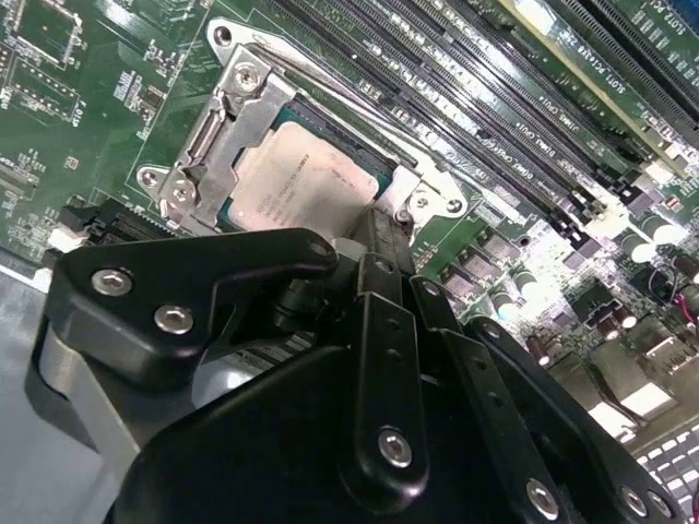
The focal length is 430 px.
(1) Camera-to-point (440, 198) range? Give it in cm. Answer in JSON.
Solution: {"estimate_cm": 15.5}
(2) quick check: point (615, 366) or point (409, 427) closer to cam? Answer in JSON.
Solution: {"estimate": "point (409, 427)"}
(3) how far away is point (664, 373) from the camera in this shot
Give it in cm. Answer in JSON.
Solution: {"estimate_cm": 17.5}
